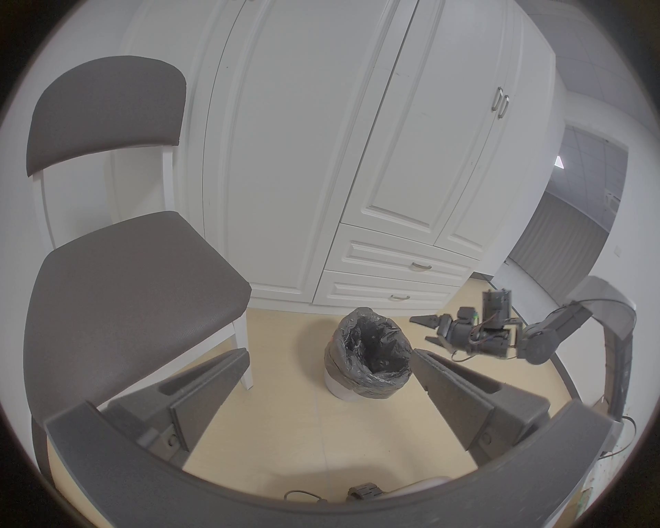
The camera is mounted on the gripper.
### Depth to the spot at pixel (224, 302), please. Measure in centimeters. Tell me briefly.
That's 20.5 centimeters.

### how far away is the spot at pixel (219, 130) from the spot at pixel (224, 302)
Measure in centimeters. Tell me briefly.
Somewhere around 40.6 centimeters.

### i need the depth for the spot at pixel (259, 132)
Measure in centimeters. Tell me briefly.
Maybe 34.4 centimeters.

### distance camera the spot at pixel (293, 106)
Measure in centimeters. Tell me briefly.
That's 31.9 centimeters.

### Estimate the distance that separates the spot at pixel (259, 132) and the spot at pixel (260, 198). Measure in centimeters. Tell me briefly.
roughly 16.8 centimeters

